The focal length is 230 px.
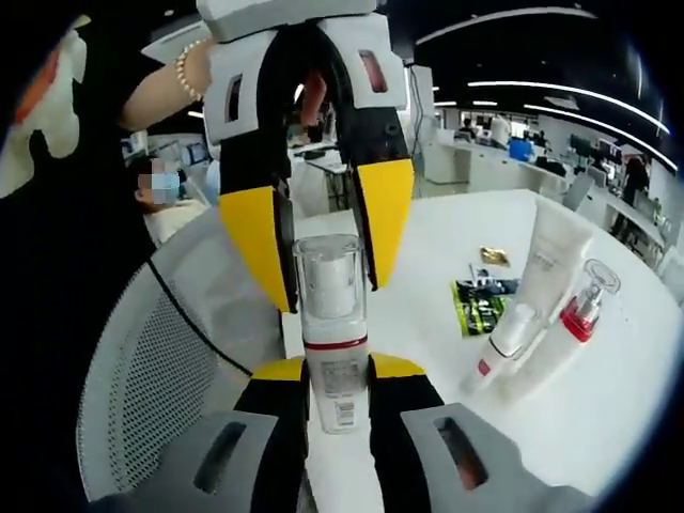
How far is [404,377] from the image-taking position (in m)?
0.078

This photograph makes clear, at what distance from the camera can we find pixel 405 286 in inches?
13.89

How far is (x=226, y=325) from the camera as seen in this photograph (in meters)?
0.268

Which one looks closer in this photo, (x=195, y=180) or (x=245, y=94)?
(x=245, y=94)

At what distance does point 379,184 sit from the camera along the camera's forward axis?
2.99 inches

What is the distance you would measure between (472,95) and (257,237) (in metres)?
5.667

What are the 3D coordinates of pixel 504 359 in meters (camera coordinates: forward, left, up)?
(0.137, -0.138, -0.084)

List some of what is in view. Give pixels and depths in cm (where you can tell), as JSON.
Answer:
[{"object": "mesh chair", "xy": [160, 353]}, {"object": "tube", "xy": [534, 290]}, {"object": "red-collared pump bottle", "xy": [583, 315]}, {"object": "white table", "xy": [599, 417]}, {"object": "green packet", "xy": [476, 305], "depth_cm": 28.7}]

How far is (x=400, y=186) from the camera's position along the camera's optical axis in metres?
0.076

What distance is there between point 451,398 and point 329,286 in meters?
0.212

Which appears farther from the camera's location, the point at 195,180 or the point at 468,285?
the point at 195,180

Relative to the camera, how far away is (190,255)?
0.246 m

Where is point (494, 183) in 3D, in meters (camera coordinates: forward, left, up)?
(2.161, -1.879, 0.908)

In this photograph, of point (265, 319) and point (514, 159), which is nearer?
point (265, 319)

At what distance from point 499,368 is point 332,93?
9.03 inches

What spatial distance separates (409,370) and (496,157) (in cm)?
293.5

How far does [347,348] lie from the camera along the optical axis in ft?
0.290

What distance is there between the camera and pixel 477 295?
11.95 inches
